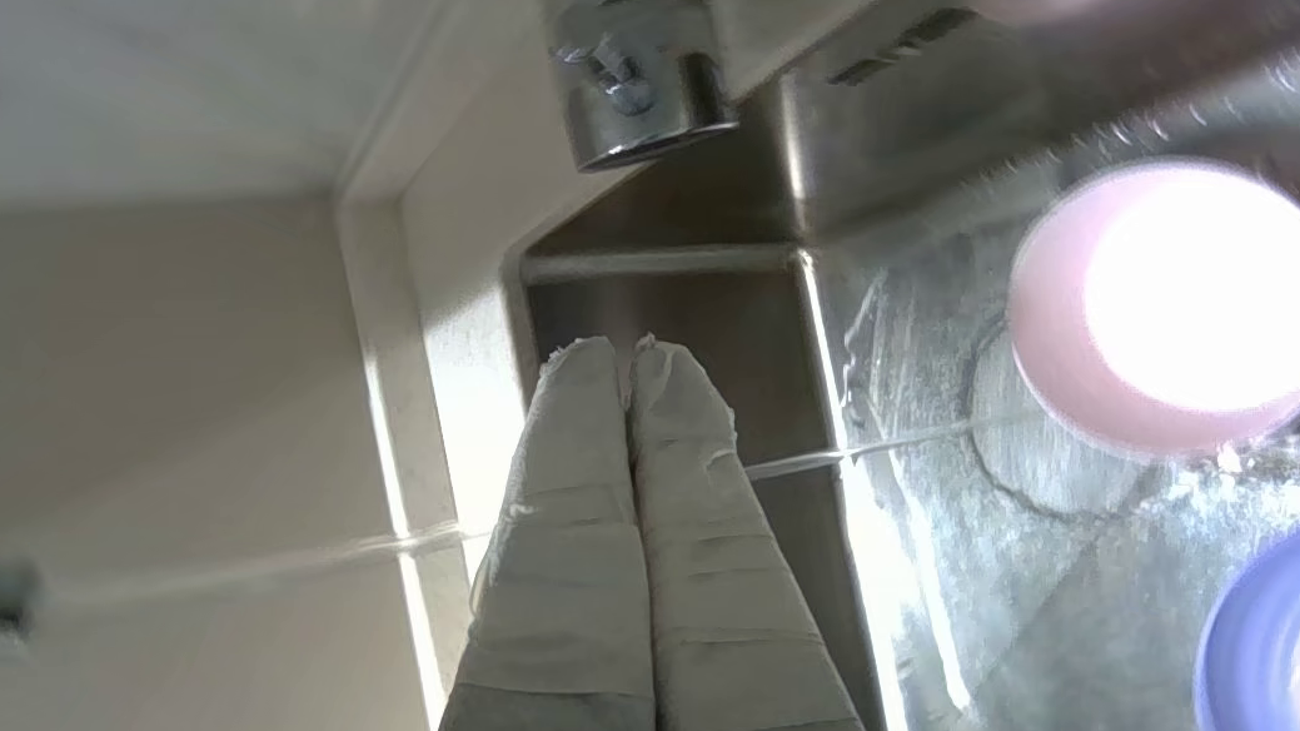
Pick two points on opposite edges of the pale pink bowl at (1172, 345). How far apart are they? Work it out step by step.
Actual size: about 12.5 cm
Opposite edges: (1172, 158), (1172, 456)
Size in the image = 456 - 158 = 298 px
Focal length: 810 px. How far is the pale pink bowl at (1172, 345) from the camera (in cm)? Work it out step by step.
Distance = focal length * actual size / size in the image = 810 * 12.5 / 298 = 34.0 cm
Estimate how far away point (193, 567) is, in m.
0.594
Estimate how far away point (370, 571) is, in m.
0.650
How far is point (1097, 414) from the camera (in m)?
0.362
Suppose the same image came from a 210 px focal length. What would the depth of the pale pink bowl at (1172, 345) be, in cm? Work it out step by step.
Distance = focal length * actual size / size in the image = 210 * 12.5 / 298 = 8.8 cm
